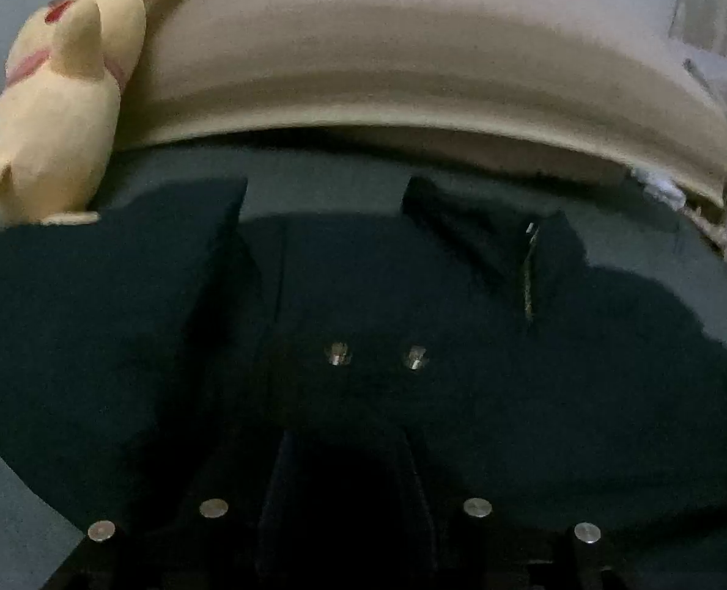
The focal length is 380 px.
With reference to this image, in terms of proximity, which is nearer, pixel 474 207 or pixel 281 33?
pixel 474 207

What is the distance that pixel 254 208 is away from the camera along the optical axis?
33.9 centimetres

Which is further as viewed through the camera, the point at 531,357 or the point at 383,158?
the point at 383,158

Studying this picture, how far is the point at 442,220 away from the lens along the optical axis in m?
0.308

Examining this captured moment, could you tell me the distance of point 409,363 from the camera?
21.3cm

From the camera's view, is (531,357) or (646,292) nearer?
(531,357)

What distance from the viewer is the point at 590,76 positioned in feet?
1.250

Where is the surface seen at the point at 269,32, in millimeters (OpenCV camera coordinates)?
(-107, -330, 369)

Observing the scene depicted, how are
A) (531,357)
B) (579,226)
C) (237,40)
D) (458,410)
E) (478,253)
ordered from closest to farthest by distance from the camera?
(458,410), (531,357), (478,253), (237,40), (579,226)

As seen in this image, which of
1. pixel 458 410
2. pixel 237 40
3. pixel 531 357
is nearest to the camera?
pixel 458 410

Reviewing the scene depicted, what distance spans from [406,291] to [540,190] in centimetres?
38.9

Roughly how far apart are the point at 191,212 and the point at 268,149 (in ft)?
0.972

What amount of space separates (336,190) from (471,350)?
0.766 ft

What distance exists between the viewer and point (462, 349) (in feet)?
0.757

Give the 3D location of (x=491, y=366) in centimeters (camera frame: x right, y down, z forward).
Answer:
(8.2, 4.3, 22.6)

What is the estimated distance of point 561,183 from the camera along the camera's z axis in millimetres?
572

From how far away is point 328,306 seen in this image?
235 mm

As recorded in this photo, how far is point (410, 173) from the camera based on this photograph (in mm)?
458

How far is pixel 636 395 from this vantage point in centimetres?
22.3

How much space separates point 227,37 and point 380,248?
354 mm

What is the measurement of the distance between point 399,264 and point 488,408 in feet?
0.402

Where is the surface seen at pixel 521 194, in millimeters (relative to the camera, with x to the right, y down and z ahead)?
(222, -147, 486)

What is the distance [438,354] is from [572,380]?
105 millimetres
